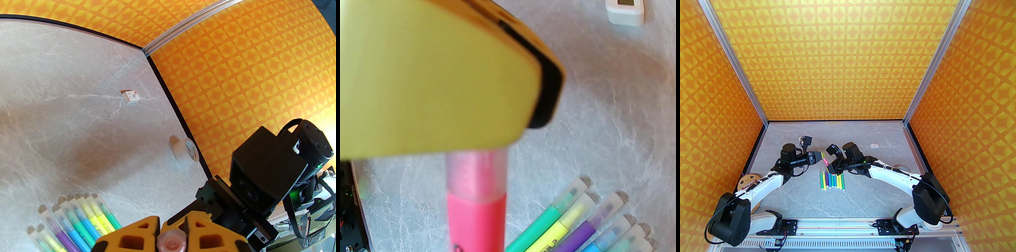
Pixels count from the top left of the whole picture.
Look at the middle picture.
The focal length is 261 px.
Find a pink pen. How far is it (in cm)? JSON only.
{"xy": [476, 232], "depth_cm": 5.8}
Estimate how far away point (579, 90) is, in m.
0.27
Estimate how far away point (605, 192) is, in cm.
21.7
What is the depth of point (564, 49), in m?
0.31
